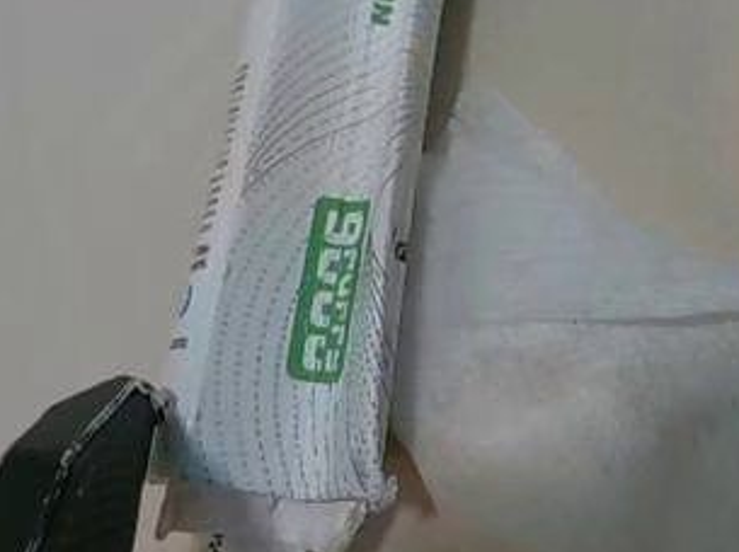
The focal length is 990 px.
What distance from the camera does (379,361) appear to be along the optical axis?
109mm

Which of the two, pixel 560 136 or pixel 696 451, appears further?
pixel 560 136

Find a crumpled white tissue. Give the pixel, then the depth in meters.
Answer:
(650, 480), 0.091 meters

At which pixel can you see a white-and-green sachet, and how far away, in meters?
(323, 168), 0.117 meters

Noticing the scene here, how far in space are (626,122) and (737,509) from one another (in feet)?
0.17

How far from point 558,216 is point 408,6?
0.04m

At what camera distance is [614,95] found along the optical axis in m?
0.12

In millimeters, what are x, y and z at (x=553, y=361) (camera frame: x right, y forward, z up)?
(19, 102, -9)

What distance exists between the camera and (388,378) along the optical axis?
110mm

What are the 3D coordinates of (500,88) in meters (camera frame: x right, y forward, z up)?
(0.018, 0.135, 0.026)

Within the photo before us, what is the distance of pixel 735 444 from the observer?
87 millimetres

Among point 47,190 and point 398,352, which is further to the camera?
point 47,190

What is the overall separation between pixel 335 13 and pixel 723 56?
48mm

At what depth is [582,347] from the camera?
0.10 meters

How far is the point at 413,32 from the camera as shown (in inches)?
4.88

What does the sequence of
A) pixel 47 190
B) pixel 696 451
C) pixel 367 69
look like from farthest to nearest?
pixel 47 190, pixel 367 69, pixel 696 451

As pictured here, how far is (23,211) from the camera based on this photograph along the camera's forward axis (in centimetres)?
18.9

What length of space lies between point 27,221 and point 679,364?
0.13 metres

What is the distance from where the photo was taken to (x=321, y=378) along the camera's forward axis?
110mm
